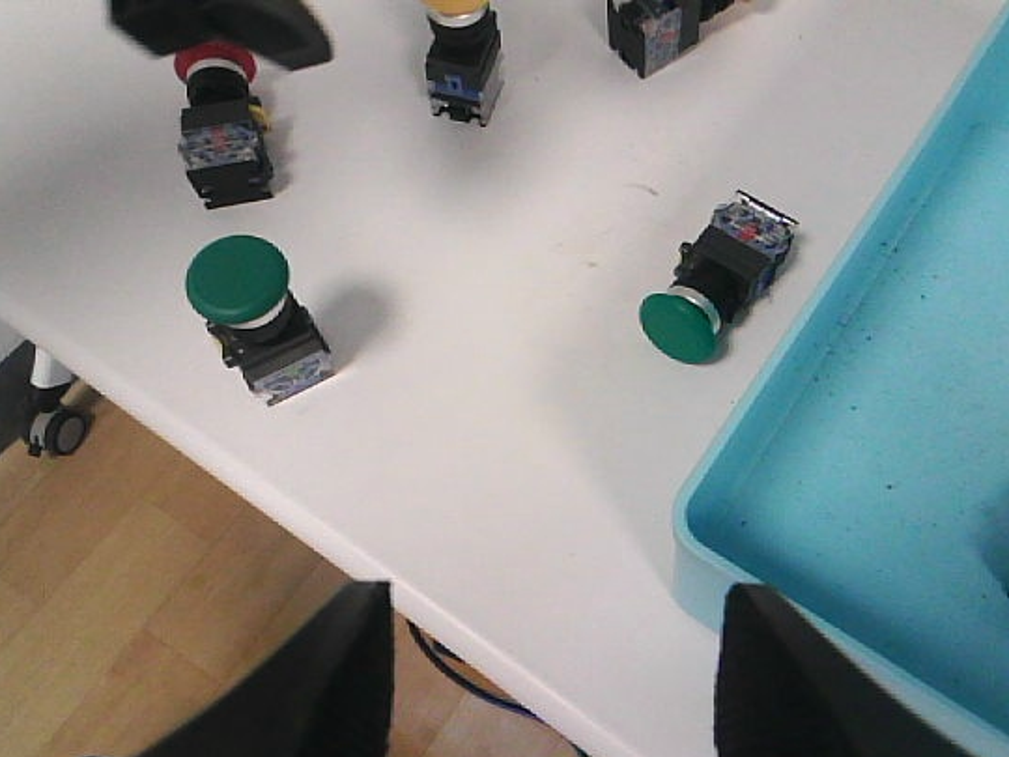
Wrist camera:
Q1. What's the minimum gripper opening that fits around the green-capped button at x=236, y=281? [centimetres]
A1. 4

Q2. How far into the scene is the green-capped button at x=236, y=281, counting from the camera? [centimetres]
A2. 34

